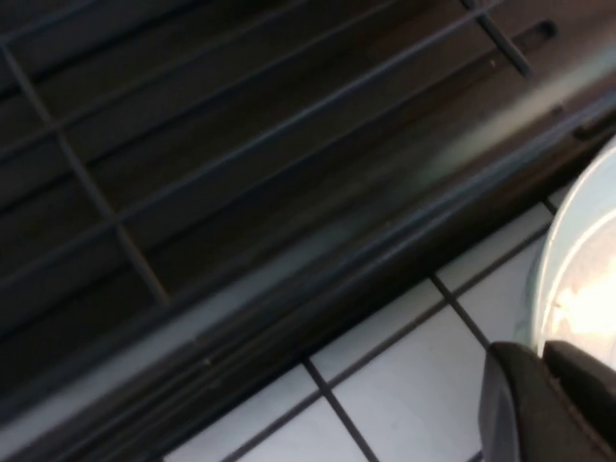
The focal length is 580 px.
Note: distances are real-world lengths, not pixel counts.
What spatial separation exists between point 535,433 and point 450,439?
0.522 feet

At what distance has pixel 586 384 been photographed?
0.096 m

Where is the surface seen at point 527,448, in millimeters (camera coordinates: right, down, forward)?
(29, 29, 80)

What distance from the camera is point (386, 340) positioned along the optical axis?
24.4 centimetres

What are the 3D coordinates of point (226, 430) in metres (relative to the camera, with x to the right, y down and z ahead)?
(-0.032, 0.074, 0.224)

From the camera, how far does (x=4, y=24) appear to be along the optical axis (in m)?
0.213

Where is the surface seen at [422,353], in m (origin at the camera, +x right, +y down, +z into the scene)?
(0.046, 0.049, 0.244)

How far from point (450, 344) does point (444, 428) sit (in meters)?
0.034

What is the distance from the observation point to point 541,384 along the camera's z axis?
9.4cm

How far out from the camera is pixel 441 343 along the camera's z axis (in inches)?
9.68

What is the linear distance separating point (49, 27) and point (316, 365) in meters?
0.163

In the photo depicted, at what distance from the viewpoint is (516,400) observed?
9.3 cm

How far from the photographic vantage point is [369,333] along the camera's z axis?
24.3 cm

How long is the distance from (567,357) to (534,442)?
0.030 metres

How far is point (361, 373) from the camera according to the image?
240mm

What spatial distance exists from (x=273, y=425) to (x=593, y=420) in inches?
6.09

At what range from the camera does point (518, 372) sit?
10.0 cm
